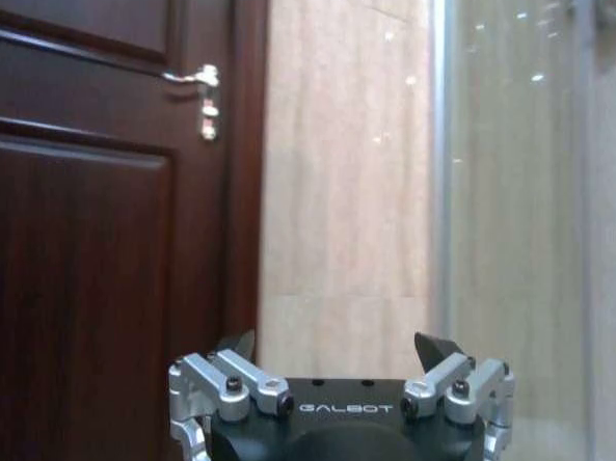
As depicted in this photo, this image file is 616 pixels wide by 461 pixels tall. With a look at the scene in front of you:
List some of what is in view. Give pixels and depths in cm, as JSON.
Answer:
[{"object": "door handle", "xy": [207, 77], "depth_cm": 90.4}]

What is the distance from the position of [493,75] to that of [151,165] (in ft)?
2.930

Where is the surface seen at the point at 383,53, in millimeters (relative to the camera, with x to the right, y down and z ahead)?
(227, -395, 997)

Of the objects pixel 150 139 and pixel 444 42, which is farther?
pixel 444 42

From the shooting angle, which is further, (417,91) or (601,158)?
(417,91)

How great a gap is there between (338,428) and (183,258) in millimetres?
813

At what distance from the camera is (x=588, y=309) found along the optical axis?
655mm

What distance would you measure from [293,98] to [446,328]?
0.643 m

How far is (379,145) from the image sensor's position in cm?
97.4

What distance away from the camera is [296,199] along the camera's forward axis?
0.873 metres

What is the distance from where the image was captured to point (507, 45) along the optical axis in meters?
0.832

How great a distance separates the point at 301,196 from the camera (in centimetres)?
87.8

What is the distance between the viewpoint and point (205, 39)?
3.004ft

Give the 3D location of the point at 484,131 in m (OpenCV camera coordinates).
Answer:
(0.473, -0.199, 0.887)

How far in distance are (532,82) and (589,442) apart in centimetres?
58.2

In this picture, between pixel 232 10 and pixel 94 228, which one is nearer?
pixel 94 228

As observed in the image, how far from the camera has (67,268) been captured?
785 mm

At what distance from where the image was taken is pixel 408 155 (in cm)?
101.1
